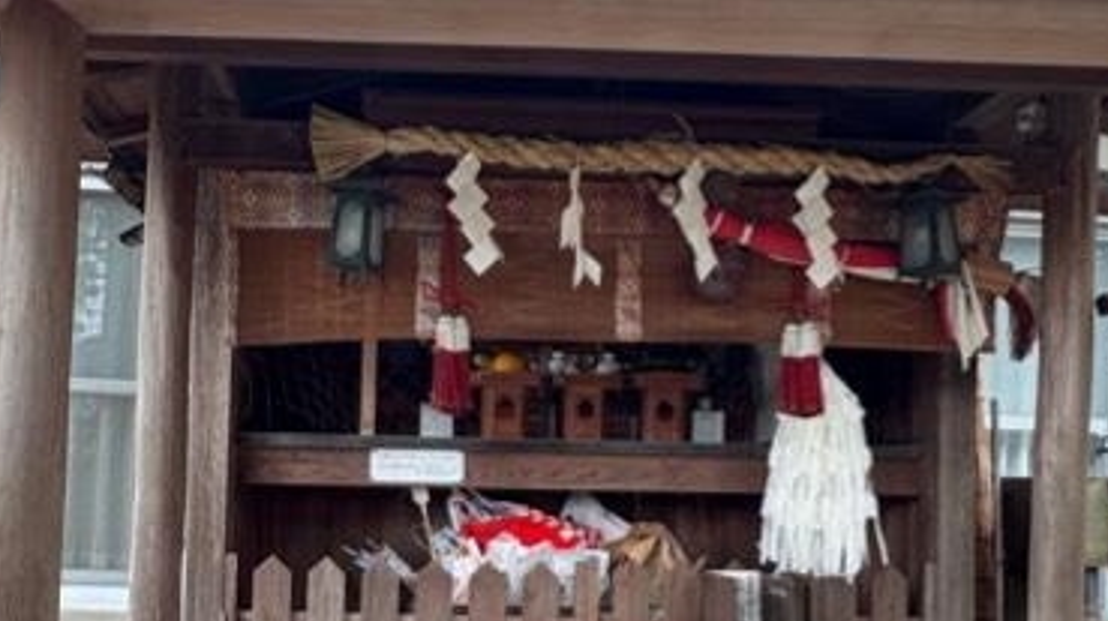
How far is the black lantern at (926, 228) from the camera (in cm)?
311.3
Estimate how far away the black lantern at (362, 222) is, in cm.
310.0
